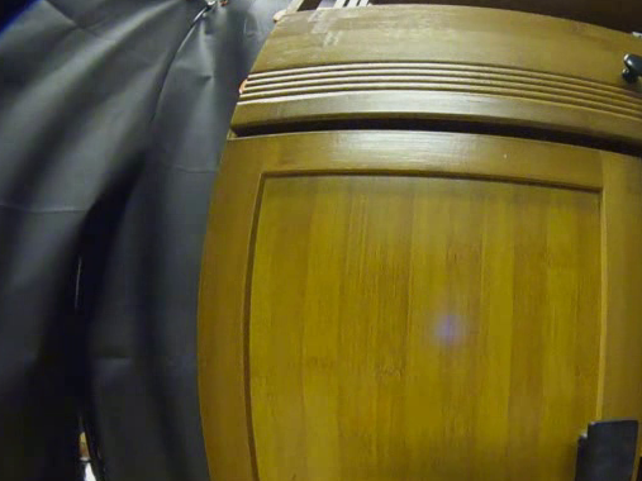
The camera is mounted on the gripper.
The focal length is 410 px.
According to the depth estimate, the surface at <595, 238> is 0.191 m from the camera.
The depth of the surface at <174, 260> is 0.677 m.
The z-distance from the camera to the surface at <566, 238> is 0.195 m.
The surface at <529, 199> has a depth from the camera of 0.205 m.
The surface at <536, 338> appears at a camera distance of 0.185 m.
